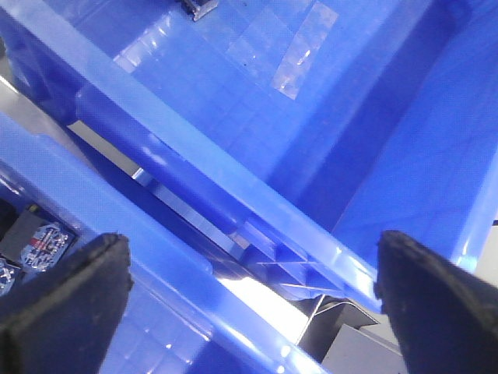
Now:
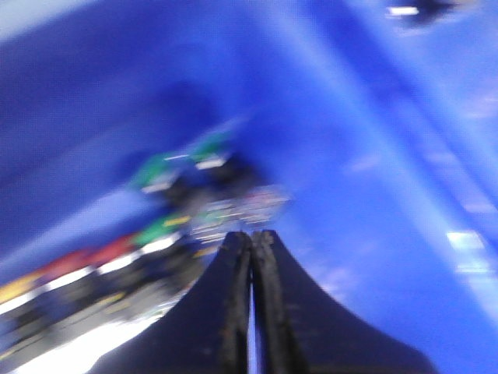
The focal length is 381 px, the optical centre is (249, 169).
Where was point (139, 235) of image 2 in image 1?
out of view
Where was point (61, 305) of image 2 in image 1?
out of view
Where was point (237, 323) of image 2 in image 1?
on the gripper
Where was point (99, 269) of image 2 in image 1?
out of view
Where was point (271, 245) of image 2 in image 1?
on the gripper
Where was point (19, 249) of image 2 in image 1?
out of view
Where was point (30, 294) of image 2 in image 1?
out of view
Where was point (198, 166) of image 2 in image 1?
out of view
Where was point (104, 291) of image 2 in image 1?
out of view
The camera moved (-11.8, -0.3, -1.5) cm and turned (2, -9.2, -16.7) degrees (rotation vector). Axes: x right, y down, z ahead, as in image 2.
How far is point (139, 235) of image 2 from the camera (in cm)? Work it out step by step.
In image 1: out of view, so can't triangulate
Depth ≈ 26.9 cm
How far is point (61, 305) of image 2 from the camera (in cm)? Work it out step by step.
In image 1: out of view, so can't triangulate
Depth ≈ 25.3 cm
